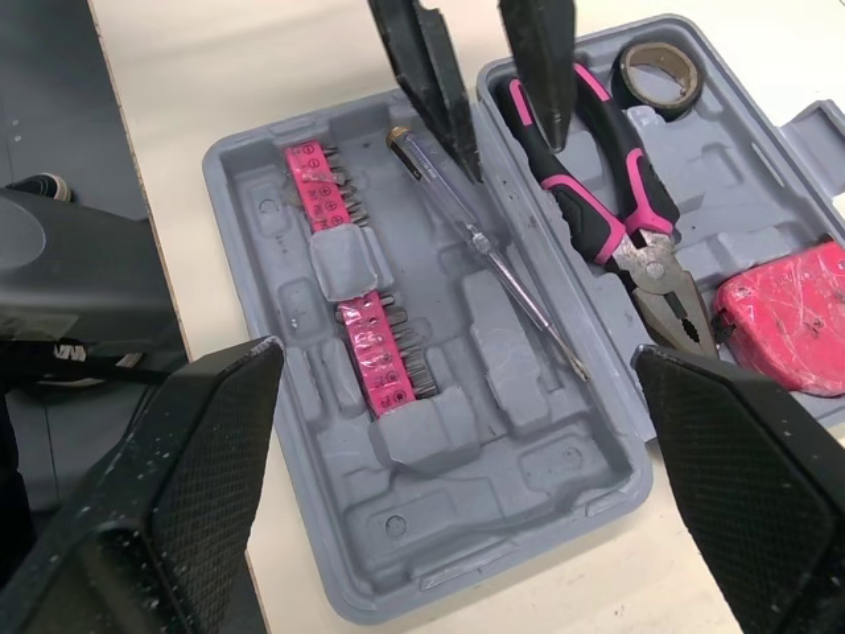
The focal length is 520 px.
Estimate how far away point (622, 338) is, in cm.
19.8
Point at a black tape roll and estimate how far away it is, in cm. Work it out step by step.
Pixel: (664, 56)
Endpoints: (614, 66), (700, 92)
Span in pixels = sqrt((700 - 614)**2 + (92 - 66)**2) = 90 px
Physical span ~ 4.3 cm
Distance = focal length * physical span / span in pixels = 520 * 4.3 / 90 = 24.8 cm
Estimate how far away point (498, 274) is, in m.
0.21
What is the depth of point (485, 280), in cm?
20.6
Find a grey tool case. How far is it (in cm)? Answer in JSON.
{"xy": [436, 495], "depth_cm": 18.7}
